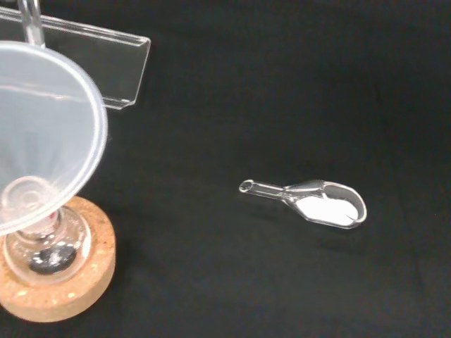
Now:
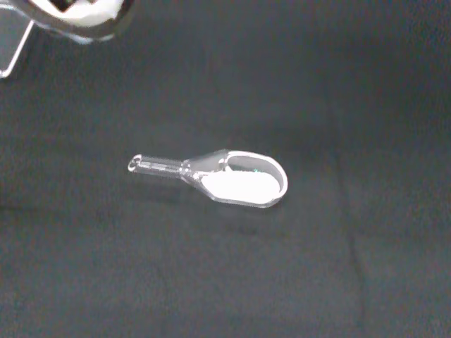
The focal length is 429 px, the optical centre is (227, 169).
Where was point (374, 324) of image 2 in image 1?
[434, 328]
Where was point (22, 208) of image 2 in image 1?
[159, 216]
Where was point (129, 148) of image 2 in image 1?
[232, 170]
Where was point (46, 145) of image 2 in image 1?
[170, 165]
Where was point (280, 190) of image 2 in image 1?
[359, 216]
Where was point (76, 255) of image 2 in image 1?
[205, 258]
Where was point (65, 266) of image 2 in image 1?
[198, 266]
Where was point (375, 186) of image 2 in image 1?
[430, 217]
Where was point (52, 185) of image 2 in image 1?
[179, 199]
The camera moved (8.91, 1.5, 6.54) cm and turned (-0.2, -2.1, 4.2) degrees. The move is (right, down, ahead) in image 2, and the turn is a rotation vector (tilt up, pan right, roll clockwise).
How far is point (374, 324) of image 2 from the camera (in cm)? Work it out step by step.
Match in image 1: (434, 328)
Lens distortion: small
With the camera's turn undone = (434, 328) rotated by (0.2, 2.1, -4.2) degrees = (465, 313)
Shift in x = 465 − 374 = 91 px
Pixels from centre = 465 − 227 = 238 px
Depth = (focal length × move right − pixels from centre × move ahead) ÷ shift = (429 × 8.91 − 238 × 6.54) ÷ 91 = (3822.39 − 1556.52) ÷ 91 = 2265.87 ÷ 91 = 24.9 cm
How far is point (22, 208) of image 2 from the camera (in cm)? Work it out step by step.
Match in image 1: (159, 216)
Lens distortion: small
With the camera's turn undone = (159, 216) rotated by (0.2, 2.1, -4.2) degrees = (179, 219)
Shift in x = 179 − 22 = 157 px
Pixels from centre = 179 − 227 = -48 px
Depth = (focal length × move right − pixels from centre × move ahead) ÷ shift = (429 × 8.91 − (-48) × 6.54) ÷ 157 = (3822.39 − (-313.92)) ÷ 157 = 4136.31 ÷ 157 = 26.3 cm
